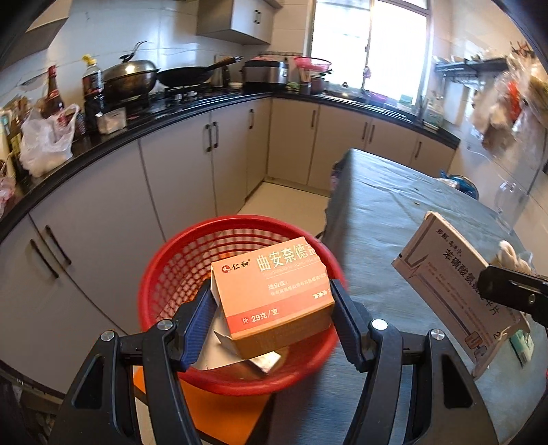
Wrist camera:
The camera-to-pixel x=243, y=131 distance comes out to 1119 mm.
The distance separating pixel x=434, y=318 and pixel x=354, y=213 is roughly 190 mm.
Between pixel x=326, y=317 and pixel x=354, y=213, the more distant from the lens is pixel x=354, y=213.
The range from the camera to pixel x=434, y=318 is 168 mm.
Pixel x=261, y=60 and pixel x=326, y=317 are 1615 mm apart.
